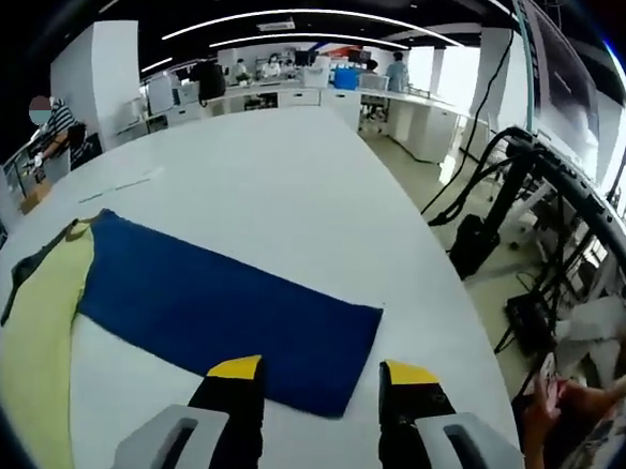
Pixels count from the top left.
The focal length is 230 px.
farther from lens, the blue sleeve located at x=223, y=304 or the spot at x=174, y=165: spot at x=174, y=165
depth excess of the spot at x=417, y=127 over the spot at x=220, y=265 (m): 2.16
sensor-to-spot at x=367, y=276 distance (m): 0.18
the spot at x=294, y=138 z distance from camera (m): 0.49
dist the blue sleeve located at x=223, y=304 to the spot at x=174, y=165 (m): 0.42
depth excess of the spot at x=133, y=269 over the spot at x=328, y=388 (m): 0.06
